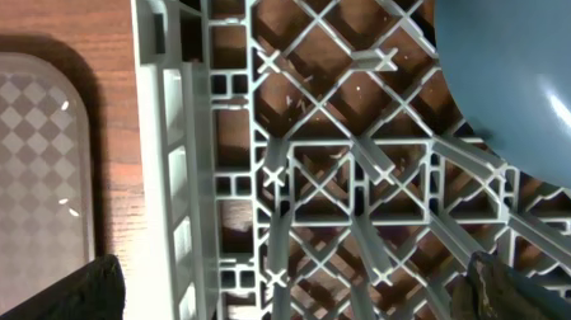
The spot at pixel x=490, y=107 has a depth from the camera of 19.7 centimeters.
The spot at pixel x=513, y=79 has a depth from the camera of 18.0 centimeters.
The spot at pixel x=143, y=51 has a depth from the camera of 17.9 centimeters.
The spot at pixel x=318, y=239 has a depth from the camera of 28.9 centimeters.
